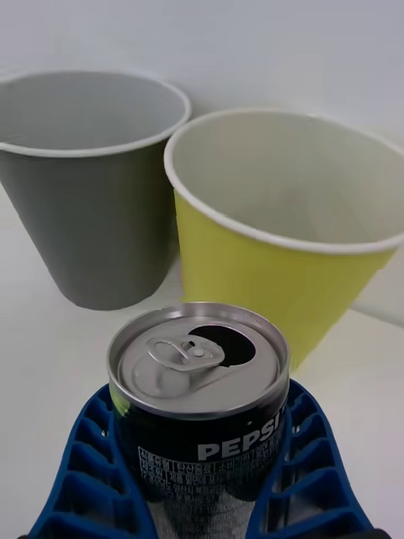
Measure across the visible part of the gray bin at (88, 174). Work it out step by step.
Actual size ≈ 27.8 cm
Edge pixels: (95, 72), (95, 308)
Size in the image = 308 - 72 = 236 px
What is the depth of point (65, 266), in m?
0.368
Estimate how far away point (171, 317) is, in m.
0.122
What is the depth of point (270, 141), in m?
0.342
